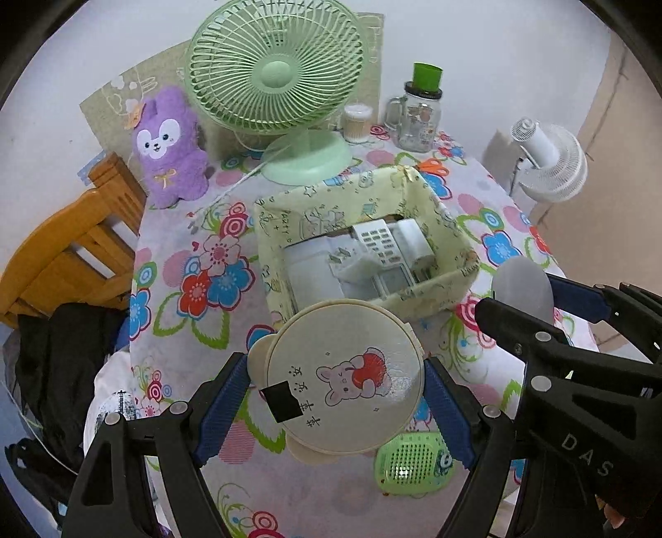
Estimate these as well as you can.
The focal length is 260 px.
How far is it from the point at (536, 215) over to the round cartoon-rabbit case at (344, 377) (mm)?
1516mm
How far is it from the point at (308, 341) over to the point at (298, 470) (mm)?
204mm
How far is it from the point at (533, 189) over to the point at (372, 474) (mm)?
834mm
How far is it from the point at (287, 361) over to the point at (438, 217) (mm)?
224mm
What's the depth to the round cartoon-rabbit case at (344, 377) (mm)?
107mm
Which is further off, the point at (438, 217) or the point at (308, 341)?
the point at (438, 217)
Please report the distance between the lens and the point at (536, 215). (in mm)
1033mm
